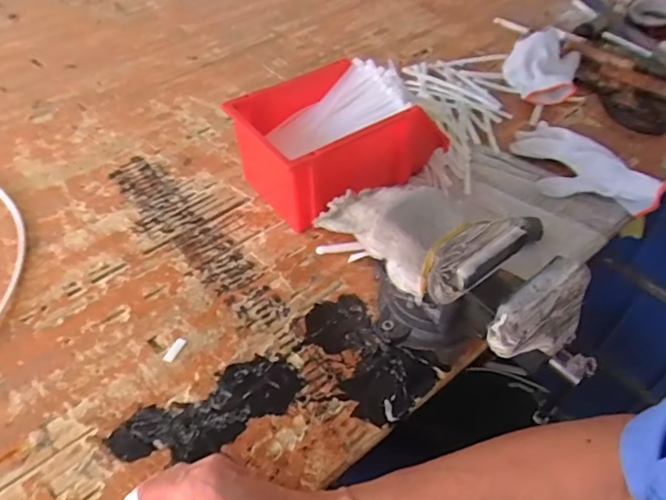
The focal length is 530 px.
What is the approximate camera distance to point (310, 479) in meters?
0.452

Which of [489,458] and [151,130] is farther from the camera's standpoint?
[151,130]

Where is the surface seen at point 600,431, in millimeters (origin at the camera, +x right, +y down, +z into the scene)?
(193, 131, 383)

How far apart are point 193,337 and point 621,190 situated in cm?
55.4

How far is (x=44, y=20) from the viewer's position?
1076mm

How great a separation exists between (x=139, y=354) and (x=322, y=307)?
190 mm

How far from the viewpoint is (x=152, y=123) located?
2.676 feet

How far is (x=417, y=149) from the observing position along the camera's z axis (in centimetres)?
68.5

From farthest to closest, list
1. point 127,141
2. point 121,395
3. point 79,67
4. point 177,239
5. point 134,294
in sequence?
point 79,67 → point 127,141 → point 177,239 → point 134,294 → point 121,395

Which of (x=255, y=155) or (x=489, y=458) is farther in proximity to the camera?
(x=255, y=155)

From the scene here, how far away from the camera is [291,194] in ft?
1.978

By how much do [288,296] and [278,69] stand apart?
0.519 metres

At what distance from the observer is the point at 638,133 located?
805mm

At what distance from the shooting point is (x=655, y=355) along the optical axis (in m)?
0.988

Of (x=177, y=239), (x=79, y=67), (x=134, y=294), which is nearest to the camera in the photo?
(x=134, y=294)

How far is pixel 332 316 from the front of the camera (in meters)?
0.561

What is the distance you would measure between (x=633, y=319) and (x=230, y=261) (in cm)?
74.7

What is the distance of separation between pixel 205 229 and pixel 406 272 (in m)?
0.269

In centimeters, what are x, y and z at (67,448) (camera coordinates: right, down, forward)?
(-23.2, 17.4, 46.6)

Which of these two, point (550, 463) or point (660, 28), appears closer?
point (550, 463)

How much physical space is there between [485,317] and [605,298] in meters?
0.587

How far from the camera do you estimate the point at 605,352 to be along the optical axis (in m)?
1.021

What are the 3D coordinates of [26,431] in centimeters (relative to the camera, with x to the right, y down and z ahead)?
(-27.3, 16.2, 47.5)
